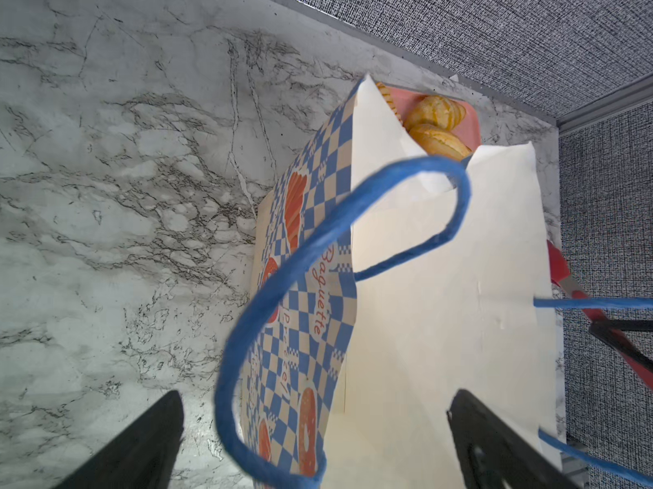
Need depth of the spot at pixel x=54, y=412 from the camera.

26.8 centimeters

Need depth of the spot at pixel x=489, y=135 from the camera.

60.7 centimeters

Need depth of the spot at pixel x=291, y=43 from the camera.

42.0 centimeters

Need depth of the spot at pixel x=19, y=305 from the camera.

26.3 centimeters

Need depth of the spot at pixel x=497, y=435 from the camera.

6.9 centimeters

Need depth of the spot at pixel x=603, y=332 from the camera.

32.5 centimeters

